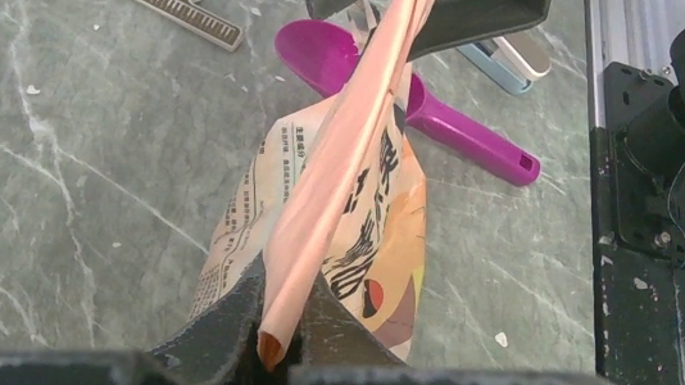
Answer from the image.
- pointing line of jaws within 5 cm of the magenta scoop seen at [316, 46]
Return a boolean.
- False
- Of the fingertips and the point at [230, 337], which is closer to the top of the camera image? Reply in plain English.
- The fingertips are closer to the top edge than the point at [230, 337].
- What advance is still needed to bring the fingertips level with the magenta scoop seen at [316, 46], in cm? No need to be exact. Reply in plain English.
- The magenta scoop seen at [316, 46] is 27 cm ahead.
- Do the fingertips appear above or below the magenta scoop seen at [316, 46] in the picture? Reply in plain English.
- In the picture, the fingertips are below the magenta scoop seen at [316, 46].
